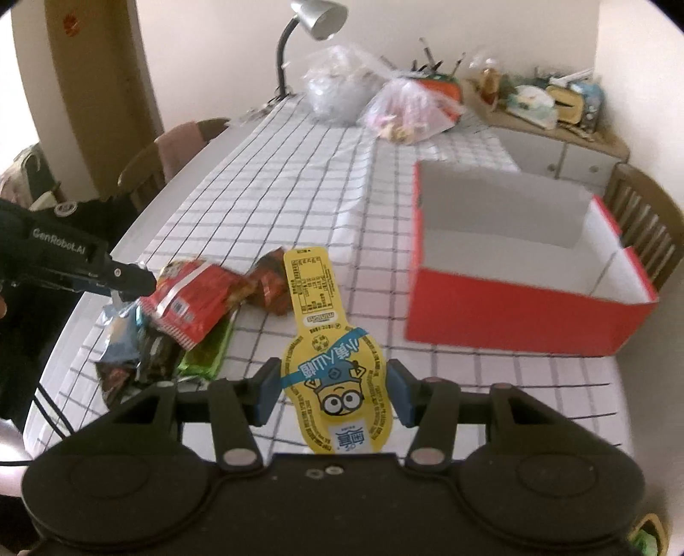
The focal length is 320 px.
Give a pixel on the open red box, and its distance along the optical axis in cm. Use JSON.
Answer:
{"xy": [513, 316], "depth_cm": 25.6}

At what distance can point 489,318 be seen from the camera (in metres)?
0.27

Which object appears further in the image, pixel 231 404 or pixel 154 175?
pixel 154 175

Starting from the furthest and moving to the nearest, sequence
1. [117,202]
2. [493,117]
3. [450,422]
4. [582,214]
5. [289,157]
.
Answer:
1. [493,117]
2. [117,202]
3. [289,157]
4. [582,214]
5. [450,422]

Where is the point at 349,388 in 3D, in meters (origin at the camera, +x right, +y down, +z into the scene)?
(0.006, 0.042, 0.136)

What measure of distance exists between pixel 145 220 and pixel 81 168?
1830 mm

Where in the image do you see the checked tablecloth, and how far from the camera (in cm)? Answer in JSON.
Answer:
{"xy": [299, 171], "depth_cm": 59.1}

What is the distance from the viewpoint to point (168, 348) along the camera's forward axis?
29.4cm

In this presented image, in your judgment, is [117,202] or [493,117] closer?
[117,202]

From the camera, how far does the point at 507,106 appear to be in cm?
81.0

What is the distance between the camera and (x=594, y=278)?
33.1 cm

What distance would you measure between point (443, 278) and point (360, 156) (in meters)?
0.46

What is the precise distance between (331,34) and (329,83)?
22.0cm

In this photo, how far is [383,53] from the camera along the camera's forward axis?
34.87 inches

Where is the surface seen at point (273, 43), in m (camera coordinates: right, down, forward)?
(-0.228, -0.892, 0.877)

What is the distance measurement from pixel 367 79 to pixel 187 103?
33.08 inches

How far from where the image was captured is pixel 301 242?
0.44 meters

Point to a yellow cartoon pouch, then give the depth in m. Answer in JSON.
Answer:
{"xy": [331, 359], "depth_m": 0.140}

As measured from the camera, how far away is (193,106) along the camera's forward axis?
1.07 metres

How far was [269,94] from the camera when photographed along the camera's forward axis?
3.390 ft
